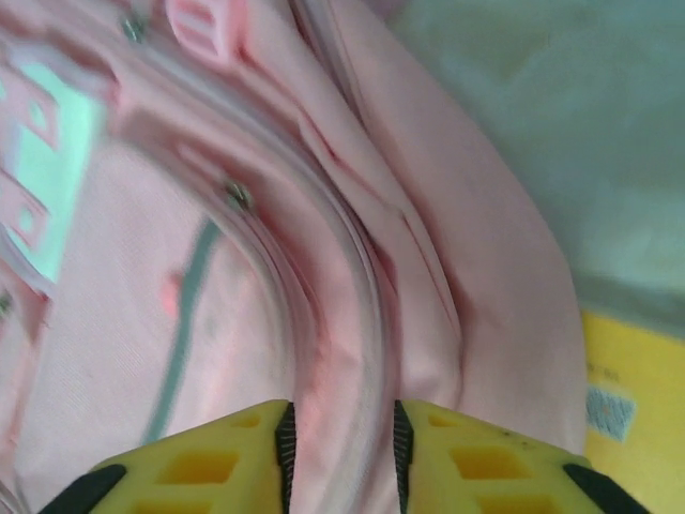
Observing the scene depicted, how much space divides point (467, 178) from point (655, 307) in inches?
2.83

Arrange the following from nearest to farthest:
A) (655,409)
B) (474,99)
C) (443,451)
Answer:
1. (443,451)
2. (655,409)
3. (474,99)

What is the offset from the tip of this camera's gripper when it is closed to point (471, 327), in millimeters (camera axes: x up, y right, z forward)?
(13, 44, 52)

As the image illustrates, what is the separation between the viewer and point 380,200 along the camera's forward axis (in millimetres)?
150

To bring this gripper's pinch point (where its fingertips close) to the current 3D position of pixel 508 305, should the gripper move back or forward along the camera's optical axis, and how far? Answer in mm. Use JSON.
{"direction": "forward", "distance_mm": 47}

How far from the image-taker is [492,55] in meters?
0.147

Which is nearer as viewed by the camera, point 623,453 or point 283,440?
point 283,440

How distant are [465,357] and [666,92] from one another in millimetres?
102

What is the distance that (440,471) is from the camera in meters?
0.061

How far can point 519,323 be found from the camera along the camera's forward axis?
0.459 feet

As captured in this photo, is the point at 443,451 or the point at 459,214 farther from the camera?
the point at 459,214

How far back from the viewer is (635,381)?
0.125 m

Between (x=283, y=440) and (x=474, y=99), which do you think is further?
(x=474, y=99)

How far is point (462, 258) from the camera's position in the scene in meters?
0.146

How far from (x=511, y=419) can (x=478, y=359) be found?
0.072 feet

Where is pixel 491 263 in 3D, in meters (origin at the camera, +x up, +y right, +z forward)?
(-0.001, 0.051, 0.143)

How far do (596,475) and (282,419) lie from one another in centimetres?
5.2

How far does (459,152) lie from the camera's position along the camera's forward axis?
0.144 meters

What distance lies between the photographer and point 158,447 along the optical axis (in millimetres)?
69

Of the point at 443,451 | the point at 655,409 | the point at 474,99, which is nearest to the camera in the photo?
the point at 443,451

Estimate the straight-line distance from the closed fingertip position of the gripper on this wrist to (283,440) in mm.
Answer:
19

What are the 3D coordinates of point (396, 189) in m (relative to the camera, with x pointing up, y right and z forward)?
(0.026, 0.019, 0.149)

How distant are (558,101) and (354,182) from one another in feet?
0.239

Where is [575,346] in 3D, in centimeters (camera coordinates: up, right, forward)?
(-2.7, 7.5, 13.5)

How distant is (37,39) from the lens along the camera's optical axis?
0.620 ft

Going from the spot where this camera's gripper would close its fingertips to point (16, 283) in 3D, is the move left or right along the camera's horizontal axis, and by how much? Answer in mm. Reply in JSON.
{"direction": "left", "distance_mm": 177}

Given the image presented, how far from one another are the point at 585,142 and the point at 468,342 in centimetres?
7.6
